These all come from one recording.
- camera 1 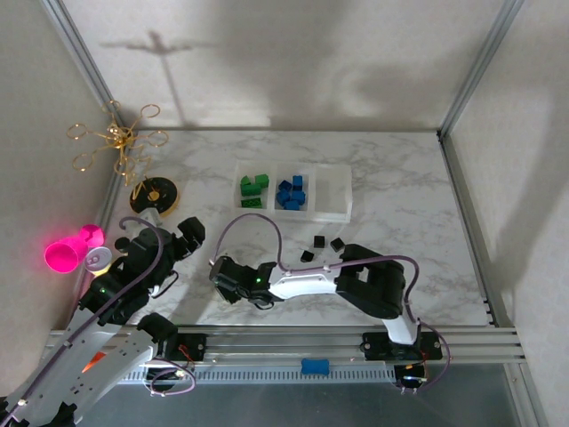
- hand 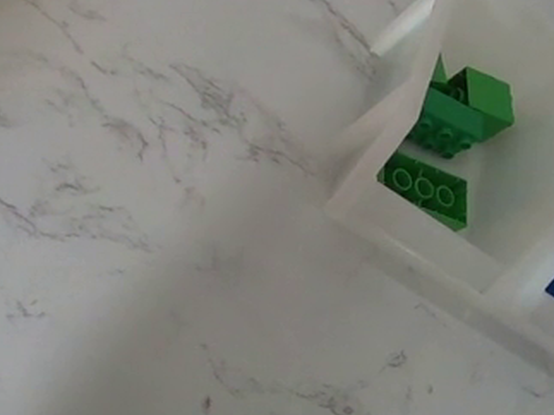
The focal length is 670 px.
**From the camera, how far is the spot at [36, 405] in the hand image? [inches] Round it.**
About 11 in

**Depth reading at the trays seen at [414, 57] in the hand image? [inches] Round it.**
About 14 in

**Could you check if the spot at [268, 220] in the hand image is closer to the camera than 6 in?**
Nope

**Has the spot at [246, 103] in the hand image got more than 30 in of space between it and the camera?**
Nope

